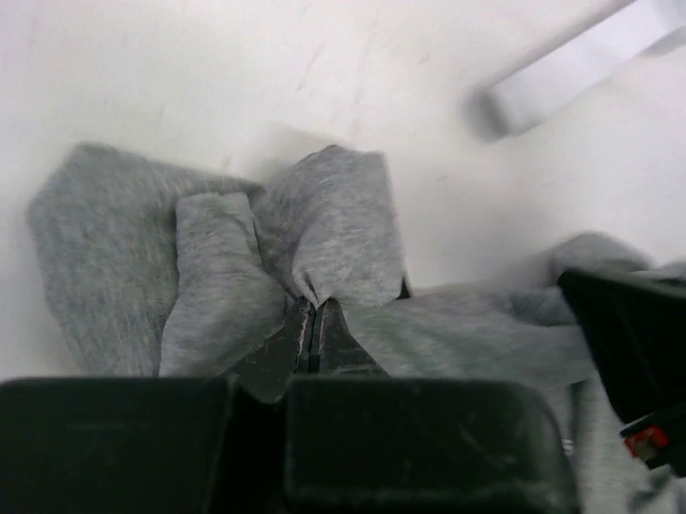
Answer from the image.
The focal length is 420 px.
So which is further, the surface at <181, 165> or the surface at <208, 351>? Out of the surface at <181, 165> and the surface at <208, 351>, the one further from the camera is the surface at <181, 165>.
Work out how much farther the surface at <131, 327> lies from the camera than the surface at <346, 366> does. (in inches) Along the viewing axis, the surface at <131, 327> lies beyond the surface at <346, 366> by 3.3 inches.
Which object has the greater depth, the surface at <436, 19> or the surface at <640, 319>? Of the surface at <436, 19> and the surface at <640, 319>, the more distant from the viewpoint is the surface at <436, 19>.
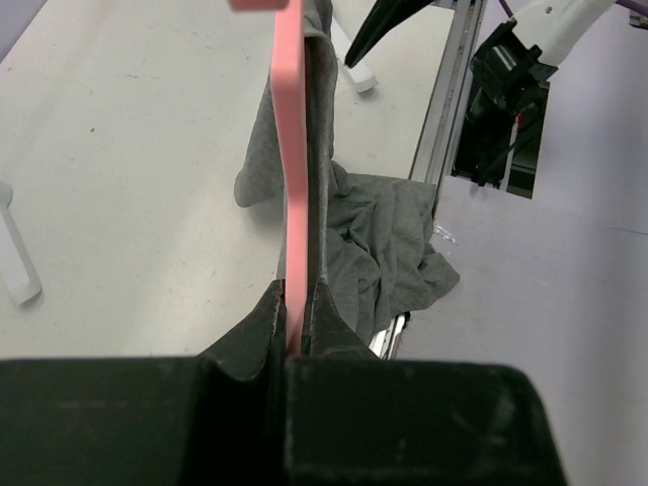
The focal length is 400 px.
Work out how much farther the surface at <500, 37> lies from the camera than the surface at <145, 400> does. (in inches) Along the viewing axis, the surface at <500, 37> lies beyond the surface at <145, 400> by 16.5 inches.
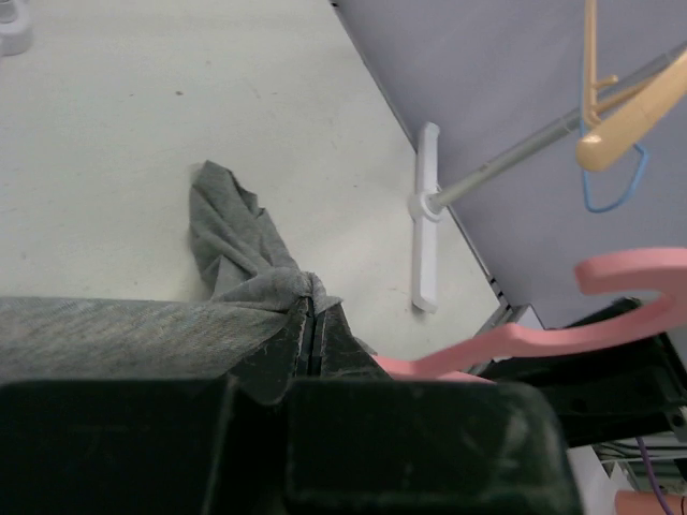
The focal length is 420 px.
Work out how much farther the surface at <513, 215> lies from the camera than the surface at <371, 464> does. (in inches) Along the viewing axis, the surface at <513, 215> lies beyond the surface at <371, 464> by 28.9 inches.
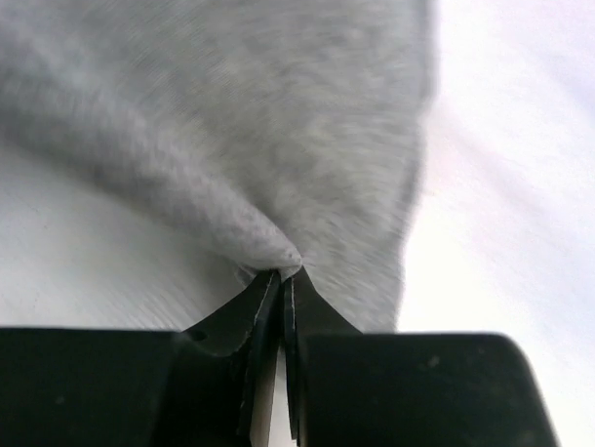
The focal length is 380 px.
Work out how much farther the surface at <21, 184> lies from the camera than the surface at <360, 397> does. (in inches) Along the viewing axis, the surface at <21, 184> lies beyond the surface at <360, 397> by 5.5 inches.
